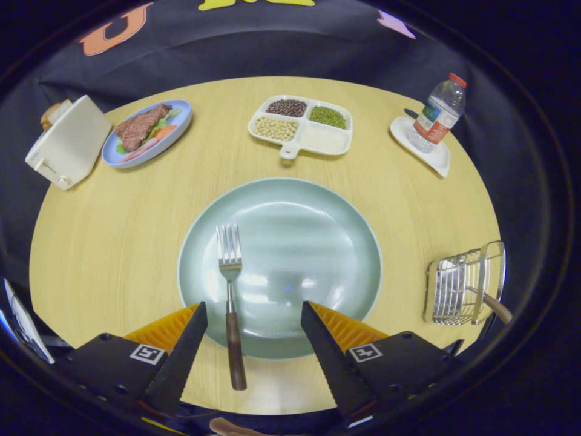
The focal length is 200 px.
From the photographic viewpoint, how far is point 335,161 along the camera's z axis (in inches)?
10.99

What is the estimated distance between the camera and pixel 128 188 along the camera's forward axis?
0.237m

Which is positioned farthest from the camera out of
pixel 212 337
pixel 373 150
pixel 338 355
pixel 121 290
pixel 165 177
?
pixel 373 150

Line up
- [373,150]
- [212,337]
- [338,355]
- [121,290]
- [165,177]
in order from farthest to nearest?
[373,150] > [165,177] > [121,290] > [212,337] > [338,355]

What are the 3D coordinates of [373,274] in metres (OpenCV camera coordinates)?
(0.091, 0.067, 0.187)

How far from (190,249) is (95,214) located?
0.784ft

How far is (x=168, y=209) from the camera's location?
22.8 centimetres

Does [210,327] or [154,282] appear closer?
[210,327]

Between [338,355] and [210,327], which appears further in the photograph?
[210,327]

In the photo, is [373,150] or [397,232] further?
[373,150]

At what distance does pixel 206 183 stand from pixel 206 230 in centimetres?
9.0

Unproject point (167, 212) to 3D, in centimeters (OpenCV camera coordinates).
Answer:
(-16.5, -1.0, 22.6)

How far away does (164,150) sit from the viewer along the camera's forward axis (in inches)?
10.77

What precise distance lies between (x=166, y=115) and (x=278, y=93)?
0.835ft

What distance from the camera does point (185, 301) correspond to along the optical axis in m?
0.156

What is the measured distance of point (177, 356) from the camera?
0.194 ft

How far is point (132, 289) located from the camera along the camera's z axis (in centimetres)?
17.2

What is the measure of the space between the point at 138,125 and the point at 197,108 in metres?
0.142

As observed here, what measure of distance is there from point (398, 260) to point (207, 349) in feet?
0.860

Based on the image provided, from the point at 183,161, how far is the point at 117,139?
0.649 ft

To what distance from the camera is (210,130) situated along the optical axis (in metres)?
0.297

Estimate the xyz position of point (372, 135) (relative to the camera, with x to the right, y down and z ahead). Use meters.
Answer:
(0.163, -0.177, 0.317)

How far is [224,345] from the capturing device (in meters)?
0.134
